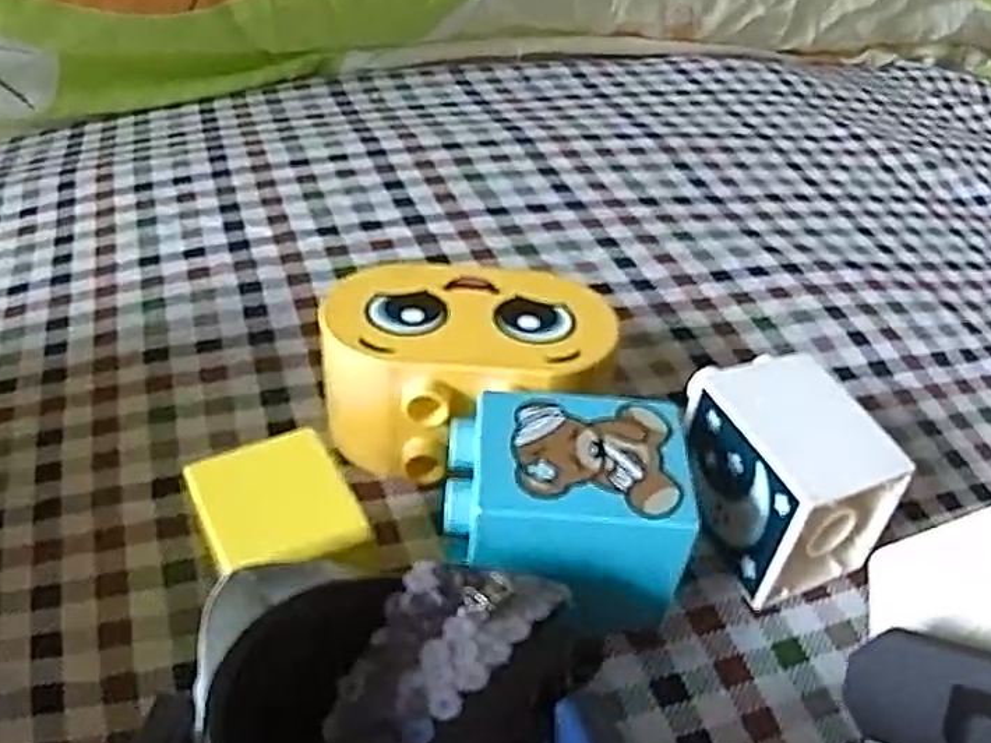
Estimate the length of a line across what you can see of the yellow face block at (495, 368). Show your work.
Physical size ≈ 6.0 cm
Edges: (321, 379), (615, 362)
Apparent size = √((615 - 321)² + (379 - 362)²) = 294 px
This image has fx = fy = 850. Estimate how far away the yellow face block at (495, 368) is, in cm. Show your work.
Distance from the camera = focal length · physical size / apparent size = 850 · 6.0 / 294 = 17.3 cm
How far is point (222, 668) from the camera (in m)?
0.110
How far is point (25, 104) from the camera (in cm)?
30.0
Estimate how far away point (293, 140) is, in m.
0.295
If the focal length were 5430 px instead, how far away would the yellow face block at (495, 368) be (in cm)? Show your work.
Distance from the camera = focal length · physical size / apparent size = 5430 · 6.0 / 294 = 110.8 cm
